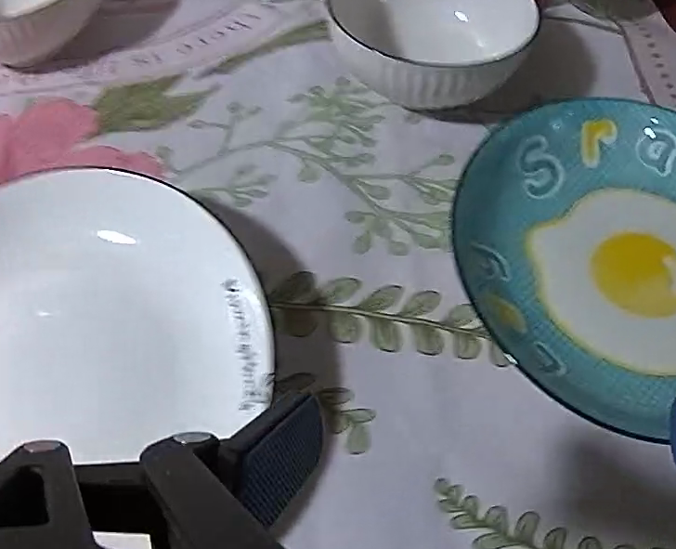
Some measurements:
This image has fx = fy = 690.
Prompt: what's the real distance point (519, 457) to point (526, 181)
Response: 5.7 inches

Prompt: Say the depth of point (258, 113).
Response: 15.2 inches

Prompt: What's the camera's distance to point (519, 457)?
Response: 10.9 inches

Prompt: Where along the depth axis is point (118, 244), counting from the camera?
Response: 12.5 inches

